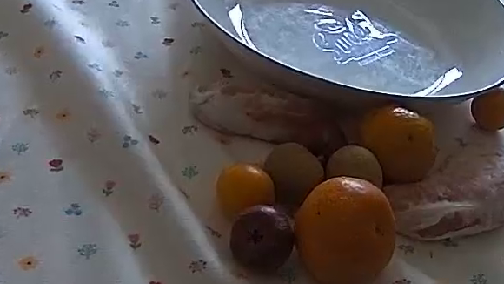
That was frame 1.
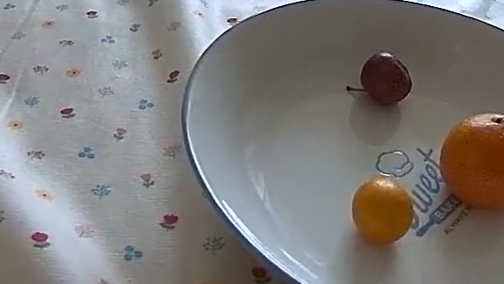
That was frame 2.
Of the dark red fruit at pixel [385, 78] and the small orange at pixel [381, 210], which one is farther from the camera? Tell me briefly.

The more distant is the dark red fruit.

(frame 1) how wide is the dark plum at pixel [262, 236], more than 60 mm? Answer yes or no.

no

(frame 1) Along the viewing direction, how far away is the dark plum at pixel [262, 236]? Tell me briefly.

Around 247 mm.

